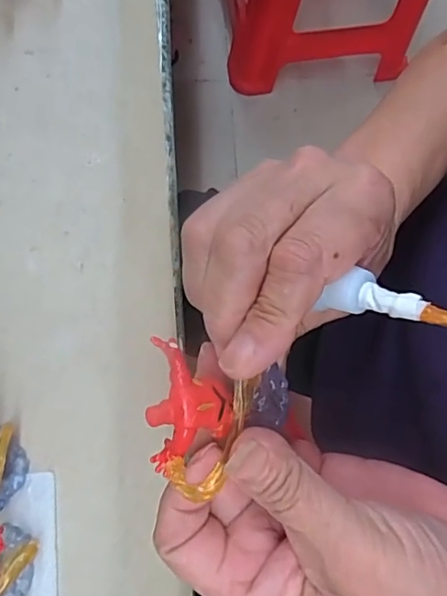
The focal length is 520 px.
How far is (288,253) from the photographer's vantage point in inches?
6.92

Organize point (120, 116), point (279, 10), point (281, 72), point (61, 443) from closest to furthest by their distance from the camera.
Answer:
point (61, 443)
point (120, 116)
point (279, 10)
point (281, 72)

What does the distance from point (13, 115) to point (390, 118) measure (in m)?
0.221

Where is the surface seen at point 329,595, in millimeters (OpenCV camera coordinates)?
(33, 95, 181)

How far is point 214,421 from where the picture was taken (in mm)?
186

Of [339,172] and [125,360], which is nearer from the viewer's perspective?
[339,172]

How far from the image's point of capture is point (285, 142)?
3.663 feet

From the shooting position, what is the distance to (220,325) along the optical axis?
7.34 inches

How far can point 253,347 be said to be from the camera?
0.179 m

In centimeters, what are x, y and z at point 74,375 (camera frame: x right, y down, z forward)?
(-8.0, 4.1, 27.7)

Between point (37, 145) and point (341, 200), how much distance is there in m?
0.198

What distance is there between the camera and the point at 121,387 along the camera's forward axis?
0.917ft

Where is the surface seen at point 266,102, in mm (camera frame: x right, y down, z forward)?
(91, -430, 1128)

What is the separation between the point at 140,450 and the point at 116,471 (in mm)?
16

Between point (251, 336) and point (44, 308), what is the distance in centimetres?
14.8

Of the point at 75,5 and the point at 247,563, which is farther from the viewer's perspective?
the point at 75,5

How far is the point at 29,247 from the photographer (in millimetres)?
286

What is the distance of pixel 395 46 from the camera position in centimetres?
105.5

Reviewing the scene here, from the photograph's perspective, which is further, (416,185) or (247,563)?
(416,185)

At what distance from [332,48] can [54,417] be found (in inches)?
39.64

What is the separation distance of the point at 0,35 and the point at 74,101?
0.070m

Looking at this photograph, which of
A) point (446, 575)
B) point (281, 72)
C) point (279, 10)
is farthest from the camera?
point (281, 72)

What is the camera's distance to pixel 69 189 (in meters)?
0.296
